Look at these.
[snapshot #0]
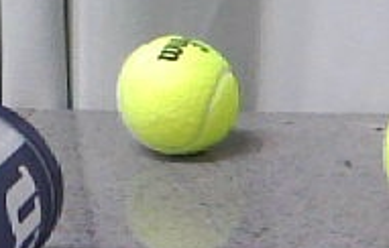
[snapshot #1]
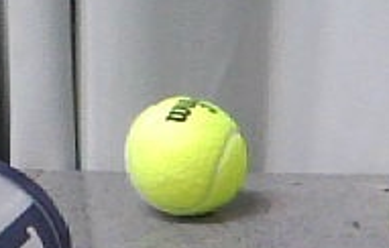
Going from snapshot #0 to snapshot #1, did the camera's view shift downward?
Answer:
no
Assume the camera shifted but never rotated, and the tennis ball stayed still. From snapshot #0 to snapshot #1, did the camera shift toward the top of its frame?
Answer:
yes
